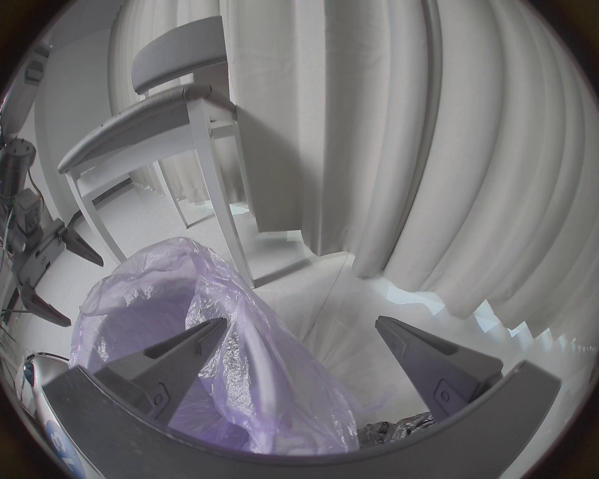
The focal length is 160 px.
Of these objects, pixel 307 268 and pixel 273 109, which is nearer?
pixel 273 109

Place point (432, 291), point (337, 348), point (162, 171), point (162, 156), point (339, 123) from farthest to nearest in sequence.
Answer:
point (162, 171), point (432, 291), point (337, 348), point (339, 123), point (162, 156)

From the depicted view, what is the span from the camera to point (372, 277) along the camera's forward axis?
0.43m

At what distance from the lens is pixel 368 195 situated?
0.32 meters

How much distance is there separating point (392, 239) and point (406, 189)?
11.5cm

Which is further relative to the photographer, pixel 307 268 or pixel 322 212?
pixel 307 268

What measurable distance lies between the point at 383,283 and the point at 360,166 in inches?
12.25

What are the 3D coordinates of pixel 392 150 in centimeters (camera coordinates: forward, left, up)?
(20.4, -14.1, 13.7)

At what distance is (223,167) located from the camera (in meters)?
0.63

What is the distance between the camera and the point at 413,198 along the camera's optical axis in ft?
0.83

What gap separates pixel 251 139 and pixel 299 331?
0.48 meters

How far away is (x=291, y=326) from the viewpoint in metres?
0.34

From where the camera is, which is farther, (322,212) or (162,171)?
(162,171)

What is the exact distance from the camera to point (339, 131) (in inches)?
10.32

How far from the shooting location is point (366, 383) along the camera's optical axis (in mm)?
232

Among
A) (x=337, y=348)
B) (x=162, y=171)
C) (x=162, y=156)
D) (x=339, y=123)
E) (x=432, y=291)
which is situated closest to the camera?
(x=162, y=156)

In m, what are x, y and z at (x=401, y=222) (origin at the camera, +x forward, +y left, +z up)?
(0.286, -0.202, 0.035)

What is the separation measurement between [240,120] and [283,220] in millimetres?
326

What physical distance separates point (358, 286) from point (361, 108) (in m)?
0.41

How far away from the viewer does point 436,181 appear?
205mm

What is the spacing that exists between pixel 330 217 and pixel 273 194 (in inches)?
7.78

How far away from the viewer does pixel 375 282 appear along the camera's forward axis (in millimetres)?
417

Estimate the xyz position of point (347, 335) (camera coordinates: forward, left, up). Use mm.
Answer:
(316, -104, -209)
